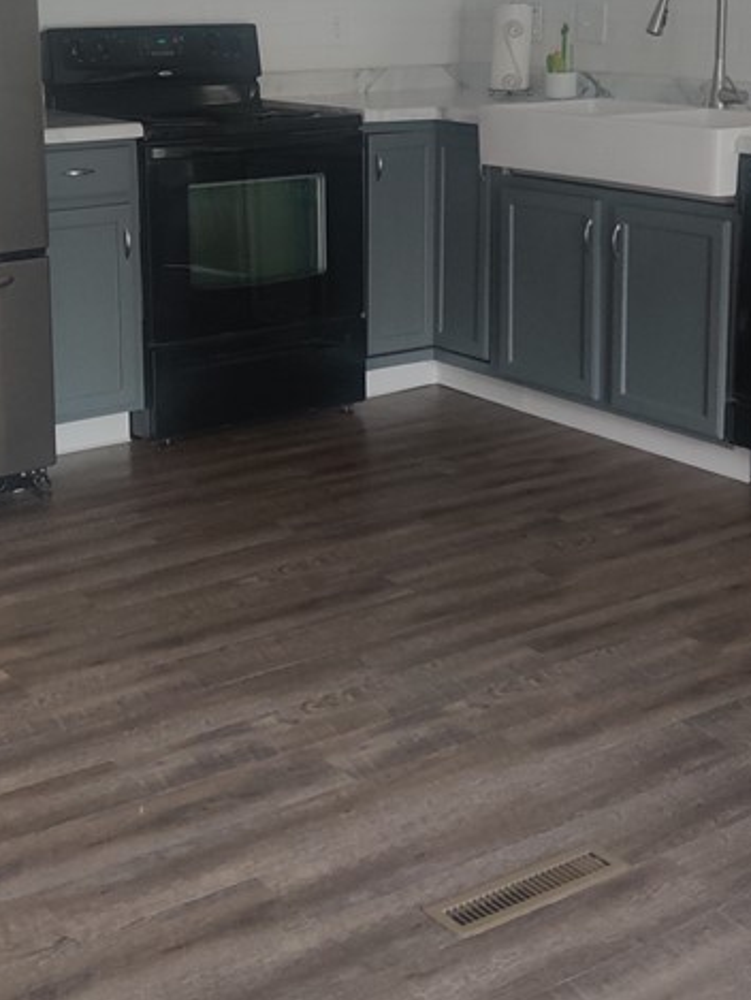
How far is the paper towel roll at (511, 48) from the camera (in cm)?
570.8
